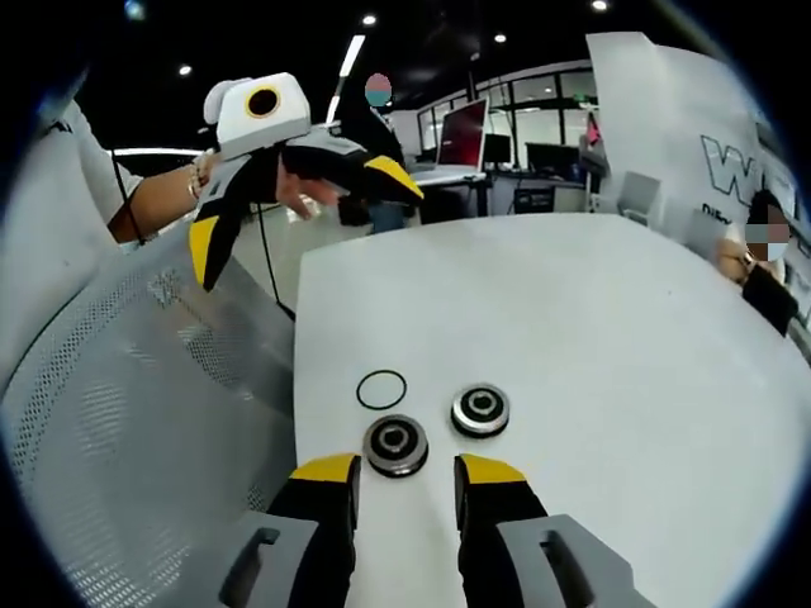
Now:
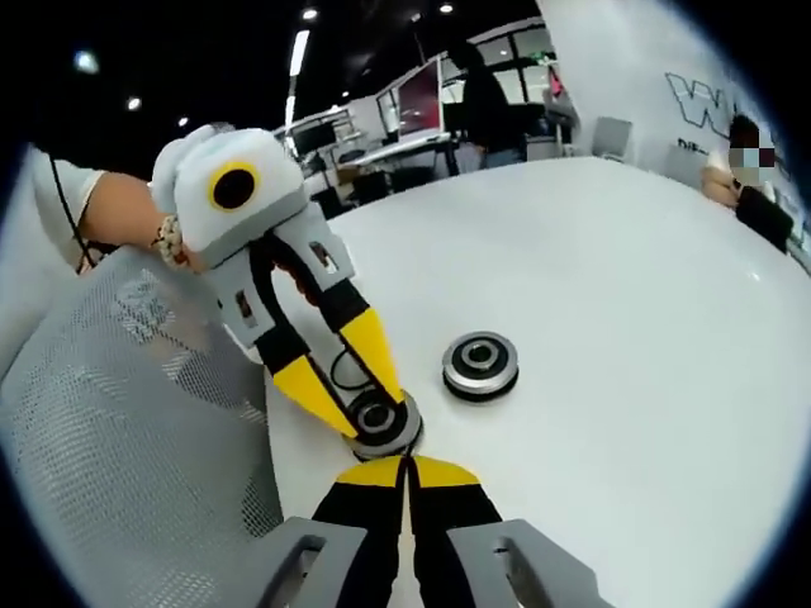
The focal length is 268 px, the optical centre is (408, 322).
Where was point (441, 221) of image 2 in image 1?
[465, 265]
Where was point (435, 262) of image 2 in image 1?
[455, 308]
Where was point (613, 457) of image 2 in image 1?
[571, 497]
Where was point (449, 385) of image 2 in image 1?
[454, 421]
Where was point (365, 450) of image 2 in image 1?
[381, 461]
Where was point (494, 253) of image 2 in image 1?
[508, 309]
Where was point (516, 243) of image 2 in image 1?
[528, 302]
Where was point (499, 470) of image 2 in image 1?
hidden
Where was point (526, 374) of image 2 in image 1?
[515, 421]
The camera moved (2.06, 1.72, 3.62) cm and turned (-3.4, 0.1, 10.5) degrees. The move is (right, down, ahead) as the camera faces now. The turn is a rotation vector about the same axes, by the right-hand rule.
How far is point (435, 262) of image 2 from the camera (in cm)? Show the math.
Same point in image 1: (455, 308)
Lens distortion: small
With the camera's turn undone = (455, 308) rotated by (3.4, -0.1, -10.5) degrees = (450, 284)
Disparity in y = 284 - 262 = 22 px
Pixels from centre = 284 - 322 = -38 px
Depth = (focal length * move down - pixels from centre * move ahead) / disparity = (268 * 1.72 - (-38) * 3.62) / 22 = (460.96 - (-137.56)) / 22 = 598.52 / 22 = 27.2 cm
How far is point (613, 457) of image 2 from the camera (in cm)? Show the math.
Same point in image 1: (571, 497)
Lens distortion: too large to triangulate
Depth ~ 9.1 cm
